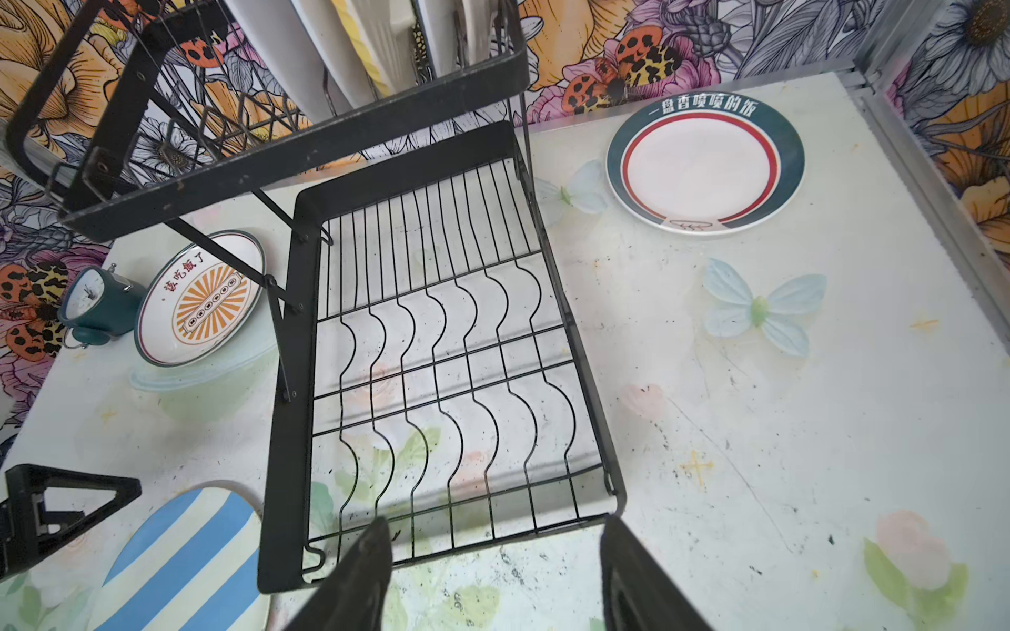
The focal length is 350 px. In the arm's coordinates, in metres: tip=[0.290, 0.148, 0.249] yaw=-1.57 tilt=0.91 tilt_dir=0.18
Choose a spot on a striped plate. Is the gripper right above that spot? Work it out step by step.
Striped plate: at (180, 581)
Spot straight below the gripper: (553, 514)
Error right in the image ≈ -0.377 m
Error up in the image ≈ -0.059 m
Image right, in the arm's axes = (cos(yaw), sin(yaw)) = (cos(-1.57), sin(-1.57)) = (0.001, -1.000)
Image up, in the arm's axes = (-sin(yaw), cos(yaw)) = (1.000, 0.001)
Move = error right × image right + error up × image up = -0.377 × (0.001, -1.000) + (-0.059) × (1.000, 0.001) = (-0.059, 0.377) m
New position = tip + move = (0.290, 0.148) + (-0.059, 0.377) = (0.231, 0.525) m
Distance to move = √((-0.059)² + 0.377²) = 0.382 m
Lined up (within 0.02 m)? 0.382 ≥ 0.02, so no
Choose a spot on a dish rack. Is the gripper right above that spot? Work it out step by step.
Dish rack: at (440, 426)
Spot straight below the gripper: (553, 514)
Error right in the image ≈ -0.106 m
Error up in the image ≈ 0.074 m
Image right, in the arm's axes = (cos(yaw), sin(yaw)) = (cos(-1.57), sin(-1.57)) = (0.001, -1.000)
Image up, in the arm's axes = (-sin(yaw), cos(yaw)) = (1.000, 0.001)
Move = error right × image right + error up × image up = -0.106 × (0.001, -1.000) + 0.074 × (1.000, 0.001) = (0.074, 0.106) m
New position = tip + move = (0.290, 0.148) + (0.074, 0.106) = (0.364, 0.254) m
Distance to move = √(0.074² + 0.106²) = 0.129 m
Lined up (within 0.02 m)? 0.129 ≥ 0.02, so no
